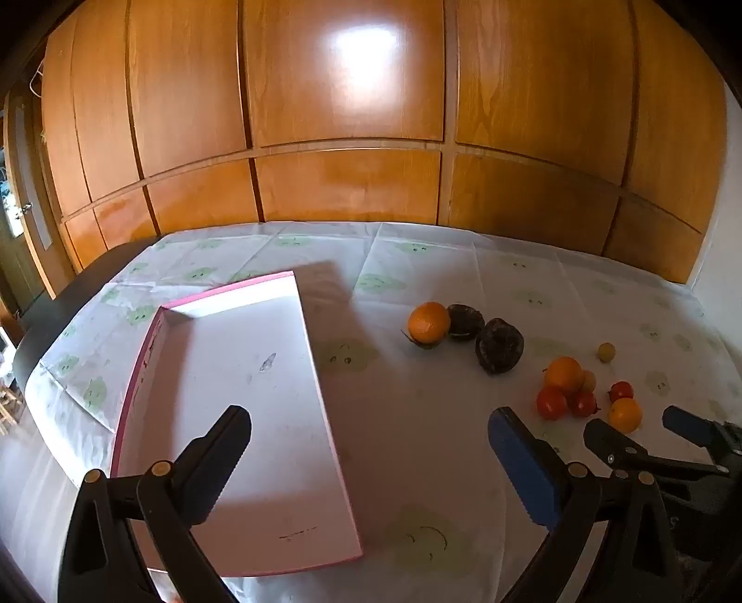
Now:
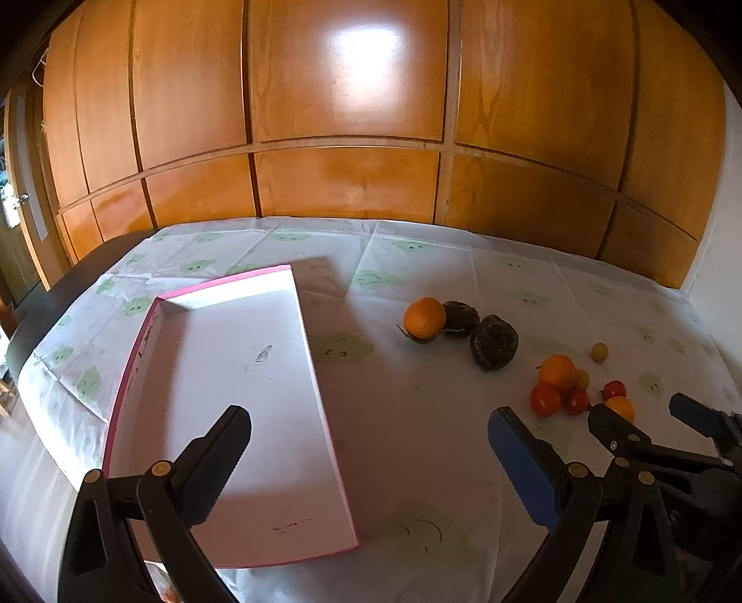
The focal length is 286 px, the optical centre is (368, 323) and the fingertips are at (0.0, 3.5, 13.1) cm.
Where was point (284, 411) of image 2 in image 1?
[287, 419]
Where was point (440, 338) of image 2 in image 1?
[445, 343]
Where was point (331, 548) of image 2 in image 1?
[335, 557]
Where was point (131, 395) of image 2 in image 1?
[136, 406]
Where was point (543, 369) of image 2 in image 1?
[549, 372]
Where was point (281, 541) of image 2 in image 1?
[286, 549]
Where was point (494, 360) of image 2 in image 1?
[499, 364]
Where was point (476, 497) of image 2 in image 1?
[481, 503]
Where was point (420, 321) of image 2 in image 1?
[424, 325]
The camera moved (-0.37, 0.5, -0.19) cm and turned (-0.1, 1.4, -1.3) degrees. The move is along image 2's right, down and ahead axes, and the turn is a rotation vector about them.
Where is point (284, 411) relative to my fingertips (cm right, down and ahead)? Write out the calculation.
Same point in image 1: (287, 419)
Lens distortion: small
With the camera's turn undone = (287, 419) rotated by (0.1, -1.4, 1.3) degrees = (277, 417)
Parallax in x = 277 - 284 = -7 px, too small to triangulate
Depth: about 21.1 cm
Right of the camera: about -6.7 cm
Down from the camera: about 6.9 cm
From the fingertips = (right, down, depth) - fingertips = (-6.7, 6.9, 21.1) - (0.0, 3.5, 13.1) = (-6.7, 3.4, 8.0) cm
Would the fingertips close on that exact spot? no
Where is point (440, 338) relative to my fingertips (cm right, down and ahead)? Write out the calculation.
Same point in image 1: (445, 343)
Lens distortion: small
With the camera's turn undone = (445, 343) rotated by (0.1, -1.4, 1.3) degrees = (437, 344)
Parallax in y = 344 - 338 = 6 px, too small to triangulate
Depth: about 28.1 cm
Right of the camera: about 7.2 cm
Down from the camera: about 1.6 cm
From the fingertips = (right, down, depth) - fingertips = (7.2, 1.6, 28.1) - (0.0, 3.5, 13.1) = (7.2, -1.9, 15.0) cm
Would the fingertips close on that exact spot? no
